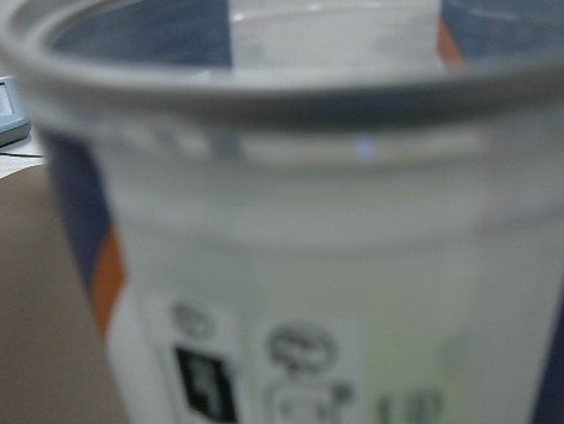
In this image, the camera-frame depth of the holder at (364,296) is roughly 8.7 cm.
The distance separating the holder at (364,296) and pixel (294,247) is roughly 1.4 cm.
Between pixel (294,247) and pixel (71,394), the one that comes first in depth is pixel (294,247).
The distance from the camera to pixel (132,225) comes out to 10.2 cm.
